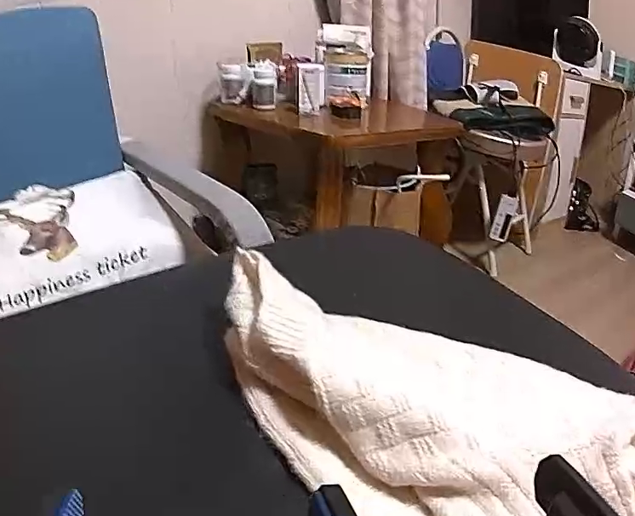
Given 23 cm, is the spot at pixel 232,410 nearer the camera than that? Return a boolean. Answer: false
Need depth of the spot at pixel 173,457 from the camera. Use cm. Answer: 36.6
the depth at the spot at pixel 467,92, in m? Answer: 1.752
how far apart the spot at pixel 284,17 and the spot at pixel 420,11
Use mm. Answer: 433
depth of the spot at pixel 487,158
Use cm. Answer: 172.2
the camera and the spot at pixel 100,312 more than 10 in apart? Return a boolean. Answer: true
